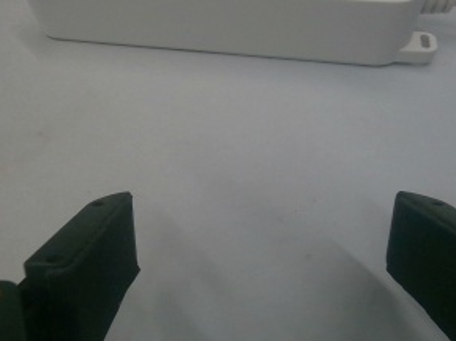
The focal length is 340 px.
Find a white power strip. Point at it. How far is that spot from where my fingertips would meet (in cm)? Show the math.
Where the fingertips would meet: at (250, 209), depth ≈ 11.2 cm
White power strip: at (357, 32), depth ≈ 15.3 cm
Forward = object depth - fingertip depth = 15.3 - 11.2 = 4.1 cm
Right of the fingertips ≈ 5.1 cm
Down from the fingertips ≈ -7.7 cm
Distance = √(forward² + right² + down²) = √(4.1² + 5.1² + (-7.7)²) = 10.1 cm
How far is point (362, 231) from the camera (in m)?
0.117
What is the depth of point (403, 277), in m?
0.091
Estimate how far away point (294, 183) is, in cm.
13.0
